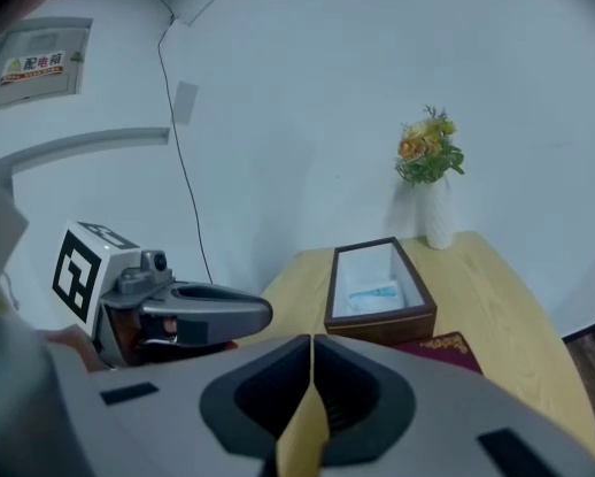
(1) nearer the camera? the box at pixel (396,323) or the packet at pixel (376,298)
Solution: box
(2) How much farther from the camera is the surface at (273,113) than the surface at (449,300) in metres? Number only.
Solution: 0.291
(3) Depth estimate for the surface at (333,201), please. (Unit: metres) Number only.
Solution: 0.525
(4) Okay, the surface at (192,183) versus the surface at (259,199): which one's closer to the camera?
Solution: surface at (259,199)
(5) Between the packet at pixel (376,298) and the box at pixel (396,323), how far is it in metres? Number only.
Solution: 0.109
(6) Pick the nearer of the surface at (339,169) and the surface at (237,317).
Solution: surface at (237,317)
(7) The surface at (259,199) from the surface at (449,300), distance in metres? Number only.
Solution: 0.638
